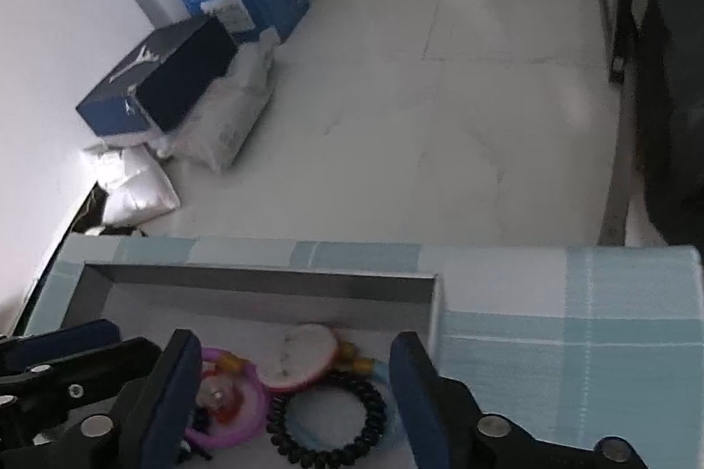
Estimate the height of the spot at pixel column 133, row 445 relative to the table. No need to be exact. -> 13cm
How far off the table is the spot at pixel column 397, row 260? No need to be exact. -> 0cm
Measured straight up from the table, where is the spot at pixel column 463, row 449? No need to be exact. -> 11cm
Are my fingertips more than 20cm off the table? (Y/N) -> N
